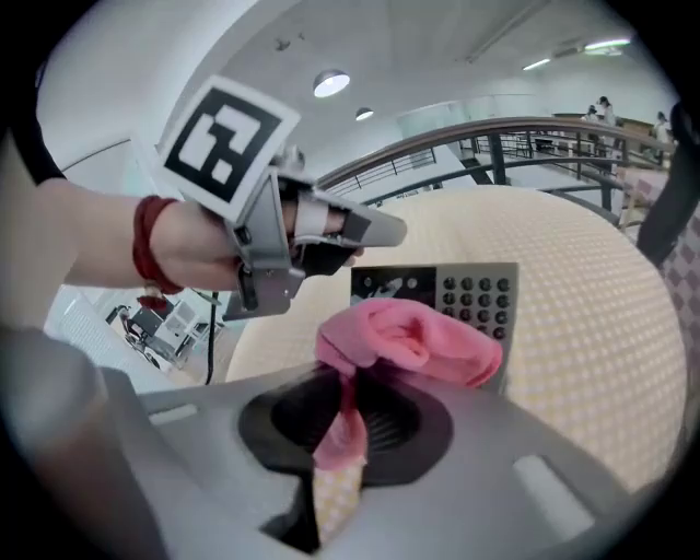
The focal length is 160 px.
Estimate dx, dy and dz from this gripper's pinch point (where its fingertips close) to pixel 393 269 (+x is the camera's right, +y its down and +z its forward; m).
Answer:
(0.044, -0.063, 0.049)

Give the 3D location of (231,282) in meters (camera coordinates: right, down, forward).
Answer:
(-0.098, 0.003, 0.114)

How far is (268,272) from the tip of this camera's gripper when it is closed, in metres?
0.081

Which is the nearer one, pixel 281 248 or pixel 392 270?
pixel 281 248

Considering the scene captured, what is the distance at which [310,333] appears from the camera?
31.8 cm

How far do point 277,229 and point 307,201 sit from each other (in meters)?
0.028

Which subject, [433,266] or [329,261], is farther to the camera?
[329,261]

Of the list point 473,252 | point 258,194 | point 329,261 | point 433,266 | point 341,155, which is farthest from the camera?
point 341,155

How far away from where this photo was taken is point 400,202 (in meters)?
0.661

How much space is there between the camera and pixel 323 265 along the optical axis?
17.1cm

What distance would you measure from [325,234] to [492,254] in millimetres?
296

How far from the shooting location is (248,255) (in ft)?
0.324

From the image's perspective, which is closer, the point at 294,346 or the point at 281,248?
the point at 281,248

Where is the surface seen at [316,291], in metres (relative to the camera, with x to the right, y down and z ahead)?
(-0.099, 0.031, 0.421)

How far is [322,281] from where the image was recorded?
1.453 feet

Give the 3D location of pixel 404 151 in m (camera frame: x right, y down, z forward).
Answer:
(0.251, -0.653, 0.701)

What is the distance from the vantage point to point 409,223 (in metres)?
0.476

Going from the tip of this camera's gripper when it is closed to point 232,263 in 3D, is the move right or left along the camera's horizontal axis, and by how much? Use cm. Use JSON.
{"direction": "left", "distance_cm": 8.6}

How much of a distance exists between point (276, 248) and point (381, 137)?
7.129 metres

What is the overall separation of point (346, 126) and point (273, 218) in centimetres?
670.7

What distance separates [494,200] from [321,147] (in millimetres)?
6625

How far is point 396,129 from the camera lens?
4.678 meters

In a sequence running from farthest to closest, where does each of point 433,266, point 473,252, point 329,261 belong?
point 473,252, point 329,261, point 433,266

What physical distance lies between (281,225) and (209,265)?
65 millimetres

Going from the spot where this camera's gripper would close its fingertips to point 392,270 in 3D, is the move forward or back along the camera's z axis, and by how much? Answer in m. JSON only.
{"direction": "forward", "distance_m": 0.050}

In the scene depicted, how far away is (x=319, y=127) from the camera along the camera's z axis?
4257 mm

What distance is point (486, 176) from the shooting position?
3949 millimetres
